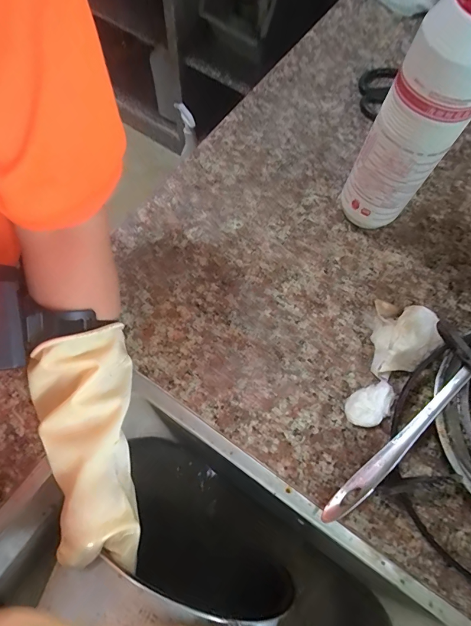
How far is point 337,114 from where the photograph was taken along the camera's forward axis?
0.500 metres

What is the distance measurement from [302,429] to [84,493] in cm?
19.6

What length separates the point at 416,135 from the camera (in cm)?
30.2

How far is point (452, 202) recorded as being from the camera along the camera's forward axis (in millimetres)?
451

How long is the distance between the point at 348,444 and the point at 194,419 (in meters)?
0.148

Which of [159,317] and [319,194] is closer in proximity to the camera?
[159,317]

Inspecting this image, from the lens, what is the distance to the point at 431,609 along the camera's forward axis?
0.972ft

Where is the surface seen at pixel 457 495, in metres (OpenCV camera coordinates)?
(0.201, 0.166, 0.327)

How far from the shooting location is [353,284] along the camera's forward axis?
1.319 ft

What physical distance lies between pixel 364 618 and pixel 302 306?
302 mm

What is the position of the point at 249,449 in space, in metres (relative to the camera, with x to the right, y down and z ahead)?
(0.013, 0.128, 0.333)

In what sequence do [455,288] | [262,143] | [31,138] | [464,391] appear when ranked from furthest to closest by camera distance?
1. [262,143]
2. [455,288]
3. [464,391]
4. [31,138]

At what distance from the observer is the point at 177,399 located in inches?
13.65

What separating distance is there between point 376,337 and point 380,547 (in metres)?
0.188

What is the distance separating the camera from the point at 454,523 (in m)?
0.319

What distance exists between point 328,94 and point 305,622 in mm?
647

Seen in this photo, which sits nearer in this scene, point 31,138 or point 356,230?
point 31,138

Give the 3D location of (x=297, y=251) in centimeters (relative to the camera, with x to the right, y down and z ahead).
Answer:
(7.1, -7.0, 41.5)

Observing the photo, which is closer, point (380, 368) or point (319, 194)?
point (380, 368)

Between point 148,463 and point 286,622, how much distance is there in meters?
0.223

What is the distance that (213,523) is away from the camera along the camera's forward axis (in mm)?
402

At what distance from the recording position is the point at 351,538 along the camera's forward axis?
0.312m

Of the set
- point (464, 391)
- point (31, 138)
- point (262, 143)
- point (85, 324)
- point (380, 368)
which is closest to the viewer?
point (31, 138)
